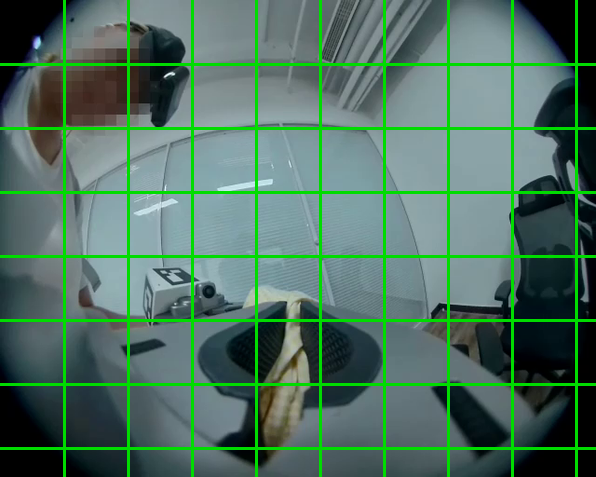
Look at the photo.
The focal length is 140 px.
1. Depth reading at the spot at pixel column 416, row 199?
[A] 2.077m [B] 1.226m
B
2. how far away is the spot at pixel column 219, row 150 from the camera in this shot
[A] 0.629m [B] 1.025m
B
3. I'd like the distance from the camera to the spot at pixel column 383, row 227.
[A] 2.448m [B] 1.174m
B
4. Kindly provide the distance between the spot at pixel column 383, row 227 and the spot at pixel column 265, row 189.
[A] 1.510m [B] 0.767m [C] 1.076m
C
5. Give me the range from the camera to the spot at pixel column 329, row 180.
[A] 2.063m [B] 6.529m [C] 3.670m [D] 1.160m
D
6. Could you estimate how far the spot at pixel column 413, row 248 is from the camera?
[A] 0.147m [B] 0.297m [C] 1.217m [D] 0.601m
C
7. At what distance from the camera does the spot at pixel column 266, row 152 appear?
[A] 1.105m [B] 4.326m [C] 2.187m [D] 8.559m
A
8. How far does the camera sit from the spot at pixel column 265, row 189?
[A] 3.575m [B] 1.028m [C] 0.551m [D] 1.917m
B
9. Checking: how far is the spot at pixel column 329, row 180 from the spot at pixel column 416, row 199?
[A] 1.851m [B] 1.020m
B
